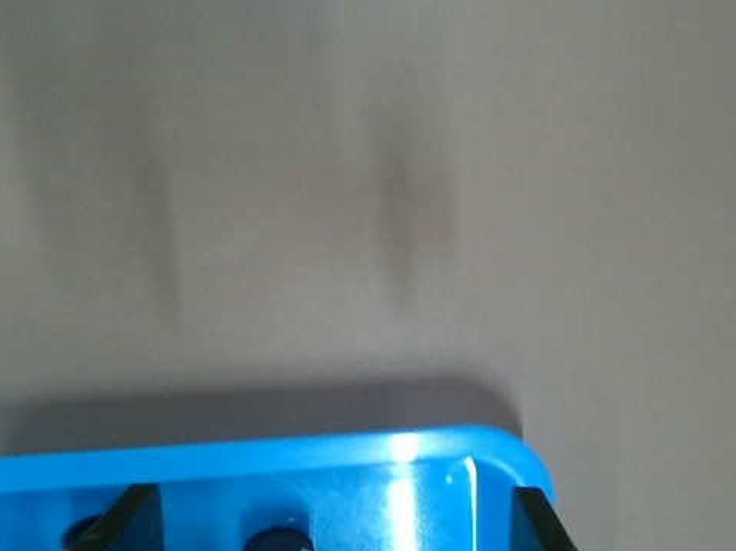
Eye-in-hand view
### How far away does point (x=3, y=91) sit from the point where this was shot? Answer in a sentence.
Point (x=3, y=91) is at a depth of 222 millimeters.

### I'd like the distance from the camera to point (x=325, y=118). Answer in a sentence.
The range from the camera to point (x=325, y=118) is 233 millimeters.

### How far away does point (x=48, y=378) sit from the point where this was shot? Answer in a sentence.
The camera sees point (x=48, y=378) at a depth of 241 millimeters.

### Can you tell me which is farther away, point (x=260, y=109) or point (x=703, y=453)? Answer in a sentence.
Of point (x=260, y=109) and point (x=703, y=453), the more remote from the camera is point (x=703, y=453).

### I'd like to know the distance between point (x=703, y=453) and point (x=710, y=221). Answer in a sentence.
distance from point (x=703, y=453) to point (x=710, y=221) is roughly 108 millimeters

